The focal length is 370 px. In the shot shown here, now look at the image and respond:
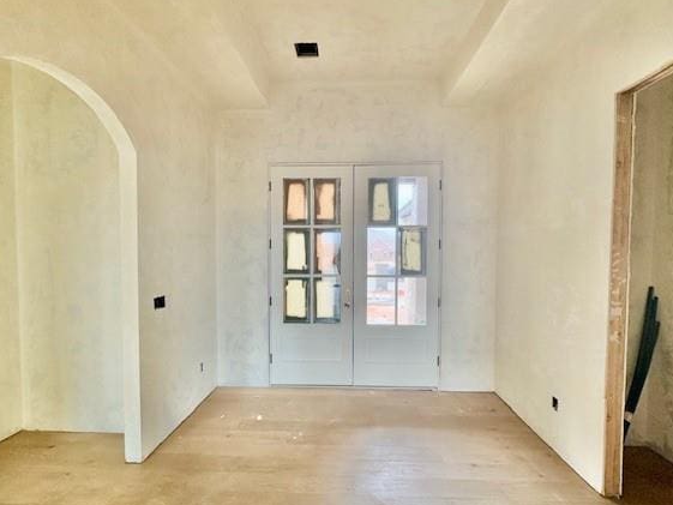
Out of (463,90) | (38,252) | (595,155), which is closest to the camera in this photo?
(595,155)

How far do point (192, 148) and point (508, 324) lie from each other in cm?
337

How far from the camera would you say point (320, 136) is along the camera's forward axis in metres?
3.90

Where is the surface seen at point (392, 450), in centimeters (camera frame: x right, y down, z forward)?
(42, 146, 269)

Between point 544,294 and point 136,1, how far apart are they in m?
3.37

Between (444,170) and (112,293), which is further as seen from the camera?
(444,170)

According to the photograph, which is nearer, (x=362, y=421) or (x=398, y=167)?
(x=362, y=421)

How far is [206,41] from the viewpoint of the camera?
101 inches

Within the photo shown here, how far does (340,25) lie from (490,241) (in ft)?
8.03

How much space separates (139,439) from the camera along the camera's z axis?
8.19 ft

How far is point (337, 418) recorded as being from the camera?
3.21 m

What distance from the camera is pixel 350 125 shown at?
389 centimetres

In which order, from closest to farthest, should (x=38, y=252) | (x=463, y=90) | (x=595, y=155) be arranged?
(x=595, y=155) < (x=38, y=252) < (x=463, y=90)

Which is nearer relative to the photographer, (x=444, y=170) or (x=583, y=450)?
(x=583, y=450)

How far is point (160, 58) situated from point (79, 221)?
1.39 meters

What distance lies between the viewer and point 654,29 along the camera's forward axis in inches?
73.0

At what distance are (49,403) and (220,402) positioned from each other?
1.35m

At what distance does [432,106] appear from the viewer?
384 centimetres

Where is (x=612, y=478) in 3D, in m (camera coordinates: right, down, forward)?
(1.63, 1.33, 2.15)

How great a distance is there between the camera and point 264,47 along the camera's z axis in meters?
3.22

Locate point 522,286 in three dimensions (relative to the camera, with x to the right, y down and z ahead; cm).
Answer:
(163, 30, 325)

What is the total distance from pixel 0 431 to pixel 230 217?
2554mm

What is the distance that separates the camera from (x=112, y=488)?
2219 mm
